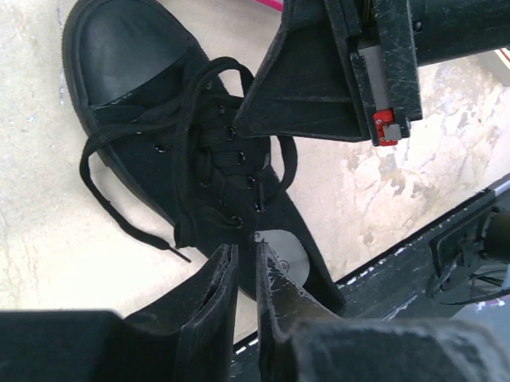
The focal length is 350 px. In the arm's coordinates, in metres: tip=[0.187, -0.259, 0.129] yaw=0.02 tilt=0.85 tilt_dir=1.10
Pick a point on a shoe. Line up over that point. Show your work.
Shoe: at (154, 105)
Spot straight below the gripper: (193, 220)
Error right in the picture ≈ -0.024 m
Error up in the picture ≈ 0.069 m
Picture right, in the arm's axes = (cos(yaw), sin(yaw)) = (cos(0.02), sin(0.02)) = (1.000, 0.020)
Picture up, in the arm's axes = (-sin(yaw), cos(yaw)) = (-0.020, 1.000)
Move = error right × picture right + error up × picture up = -0.024 × (1.000, 0.020) + 0.069 × (-0.020, 1.000) = (-0.025, 0.069) m
New position = tip + move = (0.187, -0.259) + (-0.025, 0.069) = (0.162, -0.190) m
Length of the move = √((-0.025)² + 0.069²) = 0.073 m
Lined up already (within 0.02 m)? 0.073 ≥ 0.02, so no
